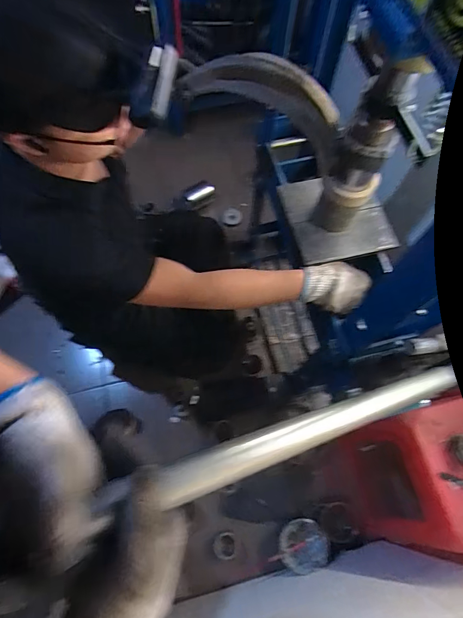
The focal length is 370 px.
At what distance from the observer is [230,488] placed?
1040 mm

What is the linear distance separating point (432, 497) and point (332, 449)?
1.479 feet

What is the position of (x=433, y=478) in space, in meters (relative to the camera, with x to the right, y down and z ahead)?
(0.399, 0.334, 0.732)

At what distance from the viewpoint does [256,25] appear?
1.387m

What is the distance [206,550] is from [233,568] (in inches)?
3.35

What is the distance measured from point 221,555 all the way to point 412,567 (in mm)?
478

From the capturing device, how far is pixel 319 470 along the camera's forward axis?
1.119 metres

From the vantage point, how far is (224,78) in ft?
2.094

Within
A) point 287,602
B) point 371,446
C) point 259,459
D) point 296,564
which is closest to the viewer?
point 259,459

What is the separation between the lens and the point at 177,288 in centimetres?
65.7

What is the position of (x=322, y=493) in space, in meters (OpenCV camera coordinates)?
(0.267, 0.539, 1.087)

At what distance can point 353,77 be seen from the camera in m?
0.768

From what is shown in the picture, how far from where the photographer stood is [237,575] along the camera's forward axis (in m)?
1.003

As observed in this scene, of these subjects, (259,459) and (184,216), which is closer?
(259,459)

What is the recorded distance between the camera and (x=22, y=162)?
1.906 ft

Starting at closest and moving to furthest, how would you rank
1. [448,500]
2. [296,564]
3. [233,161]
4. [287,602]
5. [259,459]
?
[259,459] < [448,500] < [287,602] < [296,564] < [233,161]

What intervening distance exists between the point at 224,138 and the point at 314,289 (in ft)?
2.543

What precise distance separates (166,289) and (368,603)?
0.740 m

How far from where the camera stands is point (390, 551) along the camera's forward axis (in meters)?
0.939

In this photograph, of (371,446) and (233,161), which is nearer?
(371,446)

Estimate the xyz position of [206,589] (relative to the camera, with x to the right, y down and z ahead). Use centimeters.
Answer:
(-6.6, 75.3, 99.7)

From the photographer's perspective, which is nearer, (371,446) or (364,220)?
(364,220)

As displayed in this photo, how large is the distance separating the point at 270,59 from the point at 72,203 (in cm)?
39.3
